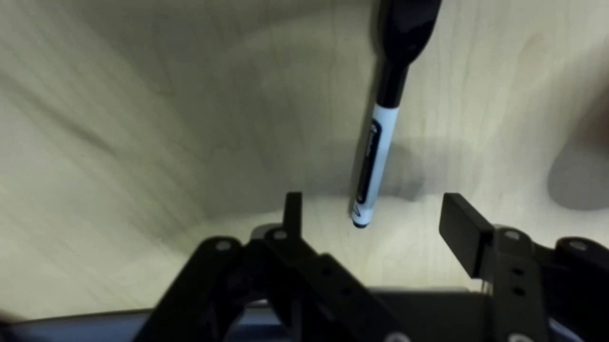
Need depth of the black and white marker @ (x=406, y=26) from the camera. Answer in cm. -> 12.1
